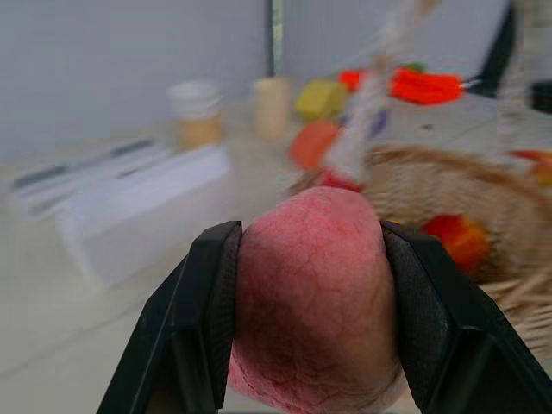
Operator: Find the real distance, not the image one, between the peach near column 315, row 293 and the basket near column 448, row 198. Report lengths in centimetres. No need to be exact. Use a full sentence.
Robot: A straight line from the peach near column 315, row 293 to the basket near column 448, row 198 would be 28cm long.
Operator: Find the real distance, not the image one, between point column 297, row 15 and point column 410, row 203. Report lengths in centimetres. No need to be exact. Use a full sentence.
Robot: A straight line from point column 297, row 15 to point column 410, row 203 would be 83cm long.
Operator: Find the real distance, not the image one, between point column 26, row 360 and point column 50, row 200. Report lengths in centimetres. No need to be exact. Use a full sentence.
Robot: A straight line from point column 26, row 360 to point column 50, row 200 would be 18cm long.
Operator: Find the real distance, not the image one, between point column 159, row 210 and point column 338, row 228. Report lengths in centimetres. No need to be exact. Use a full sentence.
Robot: A straight line from point column 159, row 210 to point column 338, row 228 would be 26cm long.
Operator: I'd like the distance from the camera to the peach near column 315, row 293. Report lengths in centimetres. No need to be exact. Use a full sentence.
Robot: The peach near column 315, row 293 has a depth from the camera of 8cm.
